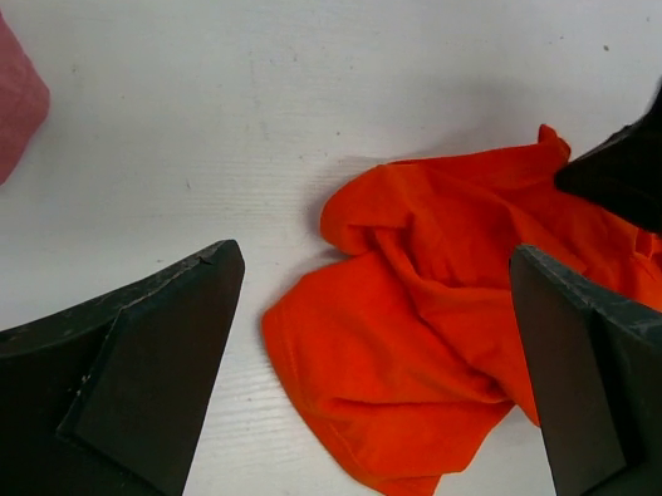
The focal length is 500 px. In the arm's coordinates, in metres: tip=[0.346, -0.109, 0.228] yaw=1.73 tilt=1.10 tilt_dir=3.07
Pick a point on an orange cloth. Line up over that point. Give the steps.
Orange cloth: pixel (393, 345)
Spot straight below the gripper: (261, 269)
Gap right in the picture ≈ 0.086 m
Gap up in the picture ≈ -0.051 m
Picture right, in the arm's axes = (cos(yaw), sin(yaw)) = (cos(1.73), sin(1.73)) = (-0.159, 0.987)
Picture up, in the arm's axes = (-sin(yaw), cos(yaw)) = (-0.987, -0.159)
Move = gap right * picture right + gap up * picture up = 0.086 * (-0.159, 0.987) + (-0.051) * (-0.987, -0.159) = (0.037, 0.093) m
Goal = tip + move = (0.346, -0.109) + (0.037, 0.093) = (0.383, -0.016) m
Length of the move = sqrt(0.037^2 + 0.093^2) = 0.100 m
Lined up before moving (within 0.02 m)? 0.100 >= 0.02, so no
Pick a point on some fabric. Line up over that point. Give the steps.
Fabric: pixel (21, 91)
Spot straight below the gripper: (261, 269)
Gap right in the picture ≈ -0.139 m
Gap up in the picture ≈ 0.093 m
Picture right, in the arm's axes = (cos(yaw), sin(yaw)) = (cos(1.73), sin(1.73)) = (-0.159, 0.987)
Picture up, in the arm's axes = (-sin(yaw), cos(yaw)) = (-0.987, -0.159)
Move = gap right * picture right + gap up * picture up = -0.139 * (-0.159, 0.987) + 0.093 * (-0.987, -0.159) = (-0.070, -0.152) m
Goal = tip + move = (0.346, -0.109) + (-0.070, -0.152) = (0.276, -0.261) m
Length of the move = sqrt((-0.070)^2 + (-0.152)^2) = 0.167 m
Lined up before moving (within 0.02 m)? 0.167 >= 0.02, so no
